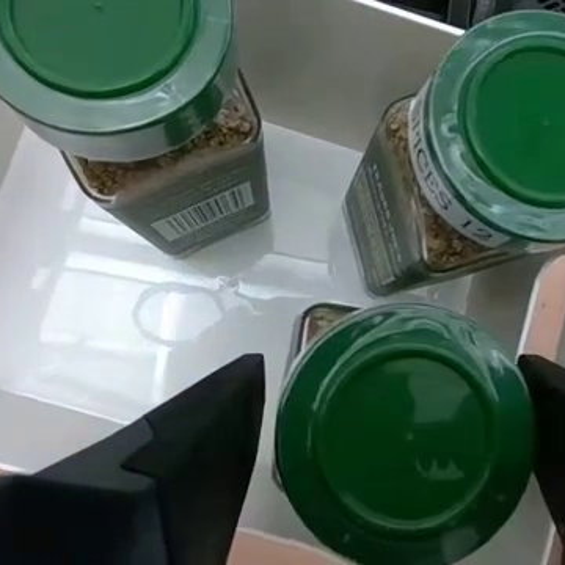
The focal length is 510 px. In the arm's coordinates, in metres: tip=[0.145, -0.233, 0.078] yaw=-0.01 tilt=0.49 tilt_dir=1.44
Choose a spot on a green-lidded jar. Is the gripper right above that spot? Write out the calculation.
Green-lidded jar: at (405, 427)
Going straight down, the gripper lands at: (390, 370)
Offset right in the image ≈ -0.001 m
Offset up in the image ≈ -0.008 m
Image right, in the arm's axes = (cos(yaw), sin(yaw)) = (cos(-0.01), sin(-0.01)) = (1.000, -0.010)
Image up, in the arm's axes = (-sin(yaw), cos(yaw)) = (0.010, 1.000)
Move = offset right * image right + offset up * image up = -0.001 * (1.000, -0.010) + (-0.008) * (0.010, 1.000) = (-0.001, -0.008) m
Target = tip + move = (0.145, -0.233) + (-0.001, -0.008) = (0.144, -0.241) m
Length of the move = sqrt((-0.001)^2 + (-0.008)^2) = 0.008 m
Lined up (within 0.02 m)? 0.008 < 0.02, so yes
